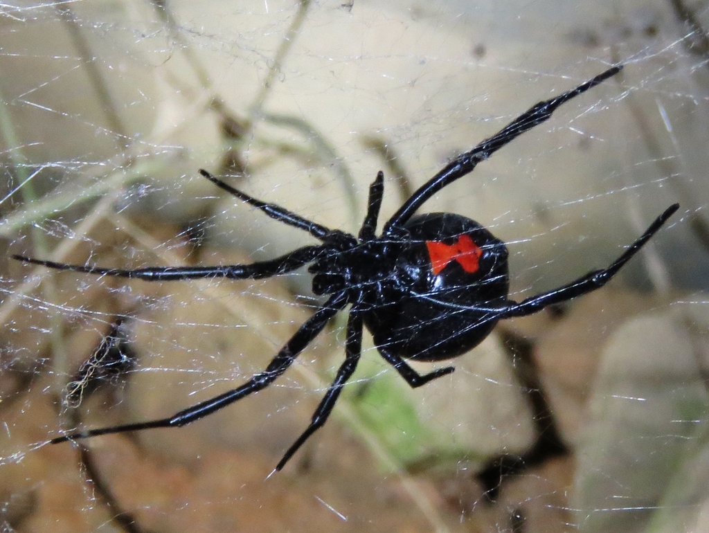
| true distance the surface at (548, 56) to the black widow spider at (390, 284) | 2.1 cm. |
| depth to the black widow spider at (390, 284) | 4.0 cm. |
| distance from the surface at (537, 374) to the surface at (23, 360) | 3.2 cm. |
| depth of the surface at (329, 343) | 4.4 cm. |
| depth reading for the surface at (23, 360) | 3.8 cm. |
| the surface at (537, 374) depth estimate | 4.5 cm. |
